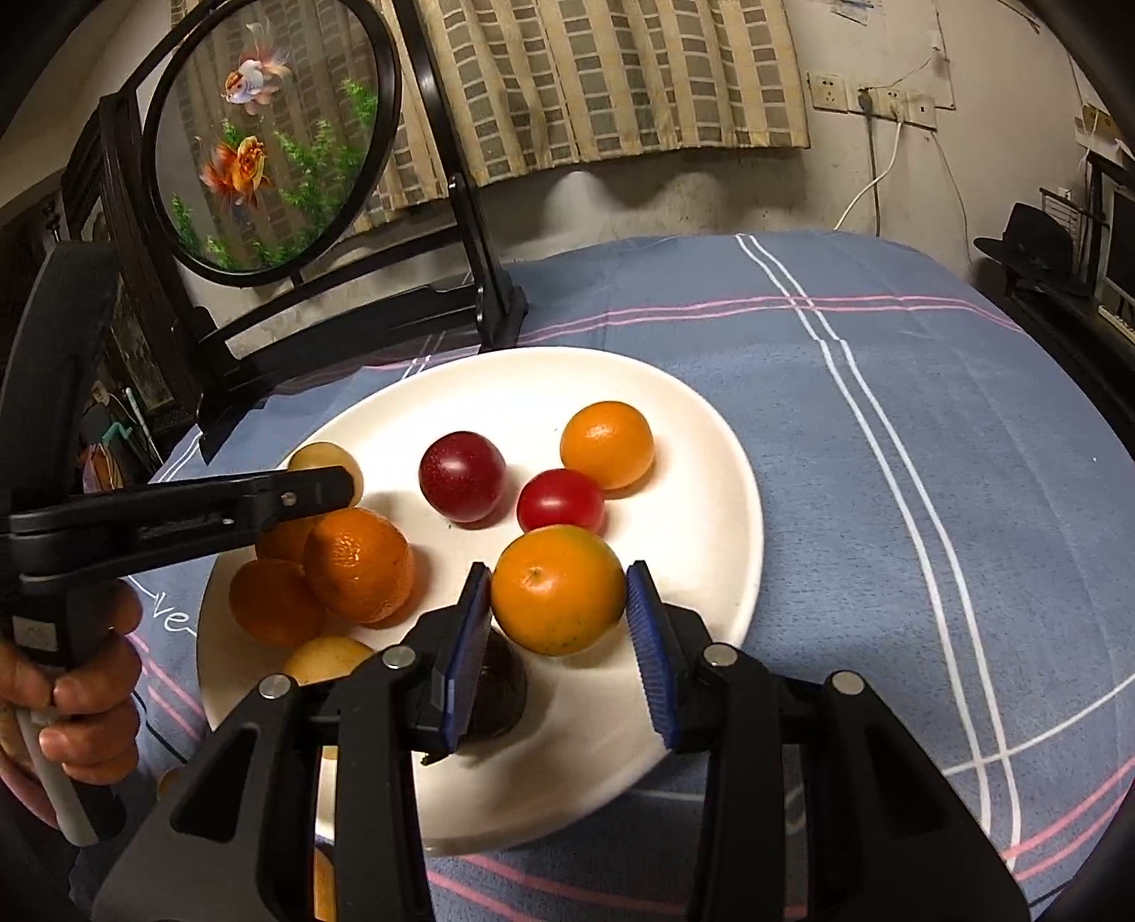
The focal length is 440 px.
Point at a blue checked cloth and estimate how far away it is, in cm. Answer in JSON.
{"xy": [922, 462], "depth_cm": 14.4}
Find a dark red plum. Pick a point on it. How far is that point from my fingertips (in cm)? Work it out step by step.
Where the fingertips would meet: at (565, 583), depth ≈ 12.9 cm
Dark red plum: at (462, 475), depth ≈ 17.6 cm
Ahead = object depth − fingertip depth = 17.6 − 12.9 = 4.7 cm
Right of the fingertips ≈ -4.2 cm
Down from the fingertips ≈ -3.1 cm
Total distance = √(ahead² + right² + down²) = √(4.7² + (-4.2)² + (-3.1)²) = 7.0 cm
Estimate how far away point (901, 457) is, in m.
0.150
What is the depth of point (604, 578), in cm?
11.0
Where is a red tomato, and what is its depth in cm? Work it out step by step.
Position in the image: (560, 500)
Edge pixels: (517, 500), (604, 501)
Size in the image = √((604 − 517)² + (501 − 500)²) = 87 px
Physical size ≈ 3.2 cm
Distance from the camera = focal length × physical size / size in the image = 440 × 3.2 / 87 = 16.2 cm
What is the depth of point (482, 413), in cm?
24.9
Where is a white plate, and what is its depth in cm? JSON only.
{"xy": [709, 454], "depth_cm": 16.2}
